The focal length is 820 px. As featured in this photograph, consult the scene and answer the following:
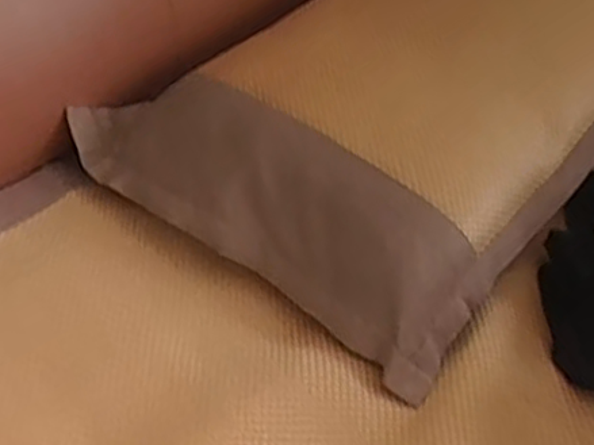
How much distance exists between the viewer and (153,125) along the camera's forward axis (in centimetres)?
80.6

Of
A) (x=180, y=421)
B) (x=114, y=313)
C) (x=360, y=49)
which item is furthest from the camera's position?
(x=360, y=49)

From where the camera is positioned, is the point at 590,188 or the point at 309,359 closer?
the point at 309,359

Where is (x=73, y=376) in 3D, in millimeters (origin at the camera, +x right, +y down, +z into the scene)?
(-180, 125, 680)

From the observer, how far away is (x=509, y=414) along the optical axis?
66.1 cm

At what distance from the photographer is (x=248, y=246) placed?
0.736 metres

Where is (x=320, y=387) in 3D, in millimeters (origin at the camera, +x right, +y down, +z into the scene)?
(19, 136, 677)

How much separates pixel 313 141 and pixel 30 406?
0.318 metres

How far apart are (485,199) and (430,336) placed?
142 mm

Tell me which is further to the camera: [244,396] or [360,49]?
[360,49]

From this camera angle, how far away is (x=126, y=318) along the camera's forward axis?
2.367 ft

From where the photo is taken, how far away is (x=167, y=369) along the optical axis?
682mm

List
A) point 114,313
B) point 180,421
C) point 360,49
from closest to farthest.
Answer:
point 180,421 < point 114,313 < point 360,49

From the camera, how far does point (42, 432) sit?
0.648 metres

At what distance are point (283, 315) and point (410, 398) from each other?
0.133 meters

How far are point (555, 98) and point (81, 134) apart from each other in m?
0.477

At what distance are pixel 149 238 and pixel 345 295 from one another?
0.673 feet

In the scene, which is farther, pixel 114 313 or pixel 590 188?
pixel 590 188

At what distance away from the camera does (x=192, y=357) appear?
27.21 inches

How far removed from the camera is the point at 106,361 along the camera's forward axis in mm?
689

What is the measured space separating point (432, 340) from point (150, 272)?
26.2 centimetres

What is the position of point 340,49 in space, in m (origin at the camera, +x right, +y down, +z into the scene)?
(0.043, -0.173, 0.809)

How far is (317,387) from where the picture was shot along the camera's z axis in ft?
2.223
